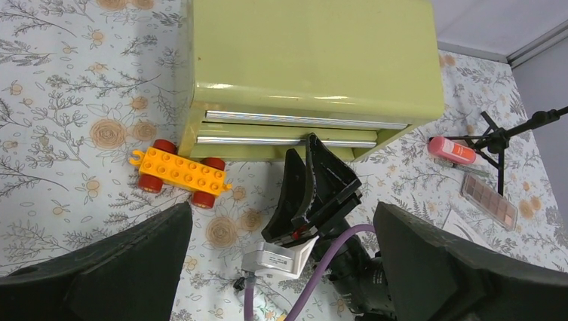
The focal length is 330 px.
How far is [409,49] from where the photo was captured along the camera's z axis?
352mm

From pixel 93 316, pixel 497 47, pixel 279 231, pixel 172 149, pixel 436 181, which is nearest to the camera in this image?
pixel 93 316

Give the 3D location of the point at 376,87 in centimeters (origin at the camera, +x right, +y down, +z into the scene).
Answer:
(9.3, -7.3, 32.7)

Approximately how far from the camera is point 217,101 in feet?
0.881

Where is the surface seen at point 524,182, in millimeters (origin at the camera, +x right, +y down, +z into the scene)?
(504, 47, 663)

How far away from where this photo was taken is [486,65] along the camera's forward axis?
29.57 inches

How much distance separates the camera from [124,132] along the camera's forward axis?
40.1 centimetres

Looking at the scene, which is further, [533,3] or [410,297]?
[533,3]

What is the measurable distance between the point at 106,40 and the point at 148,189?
215 millimetres

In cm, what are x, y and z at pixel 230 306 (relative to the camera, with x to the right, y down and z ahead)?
(-6.4, 17.4, 38.0)

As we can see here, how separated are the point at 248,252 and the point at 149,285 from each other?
0.231m

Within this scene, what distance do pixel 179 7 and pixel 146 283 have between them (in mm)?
488

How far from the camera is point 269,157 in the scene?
0.446 m

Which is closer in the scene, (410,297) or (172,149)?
(410,297)

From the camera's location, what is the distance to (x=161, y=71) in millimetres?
447

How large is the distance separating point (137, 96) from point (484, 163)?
0.630m

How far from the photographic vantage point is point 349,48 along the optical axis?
32.1 centimetres

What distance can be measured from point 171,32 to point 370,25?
29.0 centimetres

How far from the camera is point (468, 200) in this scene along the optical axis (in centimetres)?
58.4

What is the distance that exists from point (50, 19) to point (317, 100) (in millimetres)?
367

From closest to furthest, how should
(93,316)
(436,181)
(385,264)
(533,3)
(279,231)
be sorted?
(93,316)
(385,264)
(279,231)
(436,181)
(533,3)

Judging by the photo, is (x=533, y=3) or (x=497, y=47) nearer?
(x=533, y=3)

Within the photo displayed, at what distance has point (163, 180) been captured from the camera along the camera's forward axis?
15.06 inches
